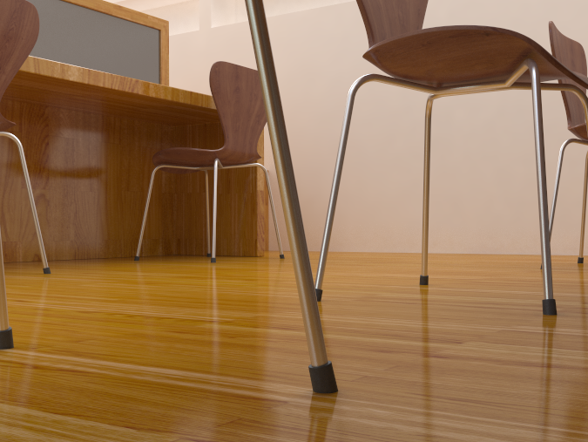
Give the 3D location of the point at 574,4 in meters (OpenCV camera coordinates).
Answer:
(1.14, -0.88, 3.17)

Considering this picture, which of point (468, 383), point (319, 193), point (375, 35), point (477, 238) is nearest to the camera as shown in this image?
point (468, 383)

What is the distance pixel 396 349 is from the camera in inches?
28.4

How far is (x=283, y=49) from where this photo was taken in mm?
3963

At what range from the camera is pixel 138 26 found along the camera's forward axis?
325 cm

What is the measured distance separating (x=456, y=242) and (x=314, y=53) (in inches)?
47.0

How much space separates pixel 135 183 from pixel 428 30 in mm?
2214

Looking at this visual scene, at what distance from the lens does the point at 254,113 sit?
281 centimetres

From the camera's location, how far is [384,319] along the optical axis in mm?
958

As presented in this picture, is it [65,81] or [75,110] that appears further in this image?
[75,110]

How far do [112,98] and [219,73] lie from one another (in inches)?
14.6

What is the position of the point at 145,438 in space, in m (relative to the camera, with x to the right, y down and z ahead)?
(-0.08, 0.12, 0.42)

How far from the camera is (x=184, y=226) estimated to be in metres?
3.31

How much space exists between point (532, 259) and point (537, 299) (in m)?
1.63

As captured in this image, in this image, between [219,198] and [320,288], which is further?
[219,198]

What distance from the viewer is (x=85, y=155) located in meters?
2.95

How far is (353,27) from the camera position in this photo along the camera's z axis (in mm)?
3738

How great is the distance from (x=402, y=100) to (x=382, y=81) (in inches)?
93.8

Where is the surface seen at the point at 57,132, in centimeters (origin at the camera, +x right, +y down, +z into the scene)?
(-87, -32, 283)

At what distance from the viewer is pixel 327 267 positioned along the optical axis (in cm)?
226

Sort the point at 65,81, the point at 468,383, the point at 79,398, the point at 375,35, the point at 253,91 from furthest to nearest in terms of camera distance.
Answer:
the point at 253,91
the point at 65,81
the point at 375,35
the point at 468,383
the point at 79,398

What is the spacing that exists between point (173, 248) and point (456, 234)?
125cm
